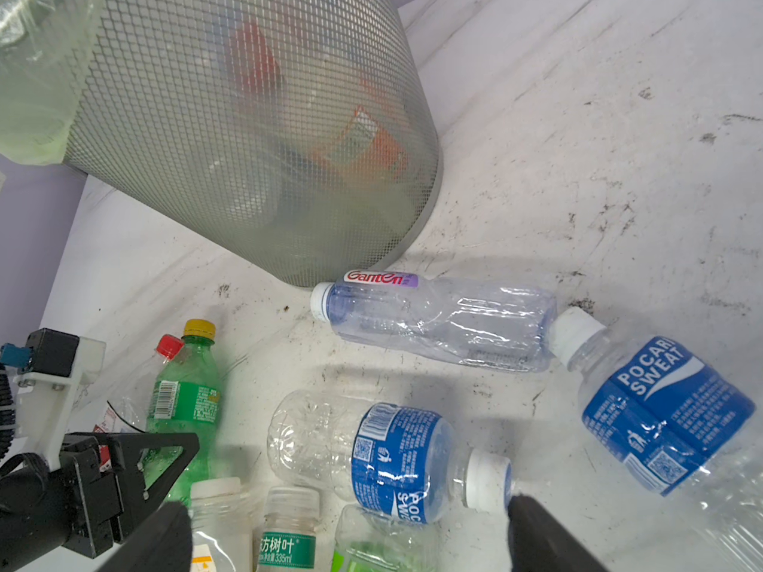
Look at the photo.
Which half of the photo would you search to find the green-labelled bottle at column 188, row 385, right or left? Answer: left
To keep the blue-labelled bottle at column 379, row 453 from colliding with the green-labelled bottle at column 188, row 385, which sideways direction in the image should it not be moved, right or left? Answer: left
